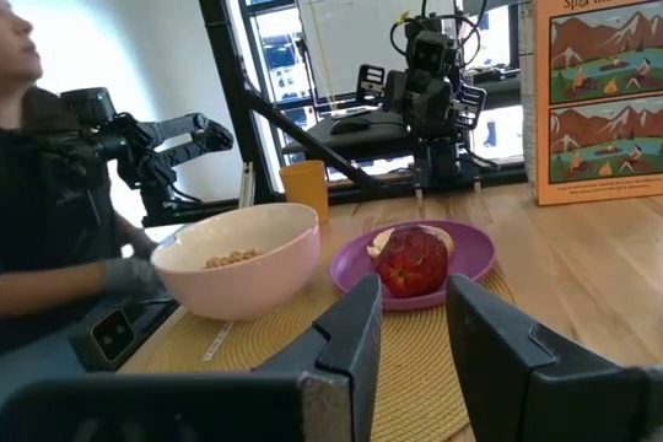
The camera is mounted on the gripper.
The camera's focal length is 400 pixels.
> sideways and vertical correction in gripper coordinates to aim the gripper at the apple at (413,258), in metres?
Shift 0.021 metres right and 0.110 metres down.
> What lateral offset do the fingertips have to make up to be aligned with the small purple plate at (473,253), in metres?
Estimate: 0.098 metres right.
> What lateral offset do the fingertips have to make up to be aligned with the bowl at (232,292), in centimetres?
My estimate is 15.0 centimetres left.
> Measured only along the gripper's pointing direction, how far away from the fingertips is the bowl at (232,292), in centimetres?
Roughly 23.1 centimetres.
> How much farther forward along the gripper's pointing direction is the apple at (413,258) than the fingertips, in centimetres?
Approximately 24.8 centimetres.
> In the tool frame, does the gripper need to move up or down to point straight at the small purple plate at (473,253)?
It's down.
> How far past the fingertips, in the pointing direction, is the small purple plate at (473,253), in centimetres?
Estimated 32.6 centimetres.
